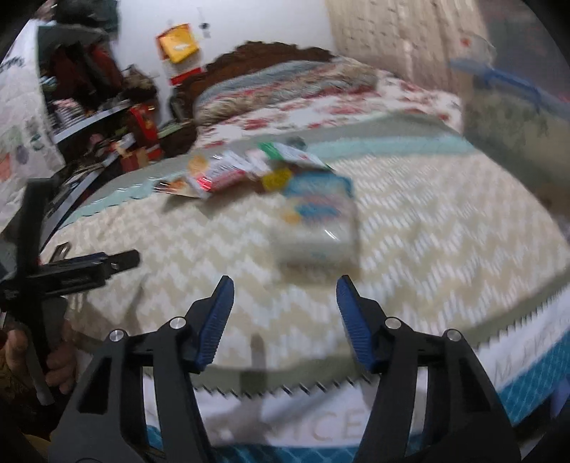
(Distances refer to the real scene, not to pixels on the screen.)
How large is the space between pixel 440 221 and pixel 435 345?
16.1 cm

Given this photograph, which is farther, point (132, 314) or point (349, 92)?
point (349, 92)

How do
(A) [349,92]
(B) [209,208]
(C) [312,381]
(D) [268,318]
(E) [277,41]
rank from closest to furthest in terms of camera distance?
(C) [312,381], (D) [268,318], (B) [209,208], (A) [349,92], (E) [277,41]

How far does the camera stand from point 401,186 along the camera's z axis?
0.233 m

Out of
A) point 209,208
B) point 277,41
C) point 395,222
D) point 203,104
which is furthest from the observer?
point 277,41

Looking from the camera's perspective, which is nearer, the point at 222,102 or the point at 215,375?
the point at 215,375

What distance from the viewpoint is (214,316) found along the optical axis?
8.4cm

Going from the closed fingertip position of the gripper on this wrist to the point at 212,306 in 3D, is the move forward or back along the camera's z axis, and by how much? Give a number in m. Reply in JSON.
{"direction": "back", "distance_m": 0.043}

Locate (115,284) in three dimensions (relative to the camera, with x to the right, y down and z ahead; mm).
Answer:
(-198, 65, 194)

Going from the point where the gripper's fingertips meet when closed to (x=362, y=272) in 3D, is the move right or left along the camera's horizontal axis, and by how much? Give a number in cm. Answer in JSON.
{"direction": "right", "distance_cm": 5.8}

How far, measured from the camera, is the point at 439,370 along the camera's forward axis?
0.050 metres

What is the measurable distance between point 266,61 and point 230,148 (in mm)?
1978

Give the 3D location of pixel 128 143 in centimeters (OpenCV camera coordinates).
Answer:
(-140.0, -76.3, 148.0)

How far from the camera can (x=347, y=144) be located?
1.184ft

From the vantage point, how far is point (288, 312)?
0.484 feet

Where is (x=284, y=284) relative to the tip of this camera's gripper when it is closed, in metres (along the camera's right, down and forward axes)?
(-0.002, 0.006, 0.037)

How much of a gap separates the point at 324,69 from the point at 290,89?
0.521m

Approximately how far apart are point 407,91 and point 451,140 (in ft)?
3.448

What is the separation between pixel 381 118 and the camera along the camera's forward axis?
475 mm

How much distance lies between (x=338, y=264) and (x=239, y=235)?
0.106 meters

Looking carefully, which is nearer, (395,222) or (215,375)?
(215,375)

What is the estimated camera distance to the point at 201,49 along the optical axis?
5.036ft

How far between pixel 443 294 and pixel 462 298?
1.8 centimetres

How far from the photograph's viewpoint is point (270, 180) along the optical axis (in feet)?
0.863

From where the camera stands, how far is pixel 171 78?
1628mm

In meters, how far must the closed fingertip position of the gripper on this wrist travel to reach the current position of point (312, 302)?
0.032

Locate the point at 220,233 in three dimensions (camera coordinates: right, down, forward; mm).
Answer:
(-69, 5, 227)
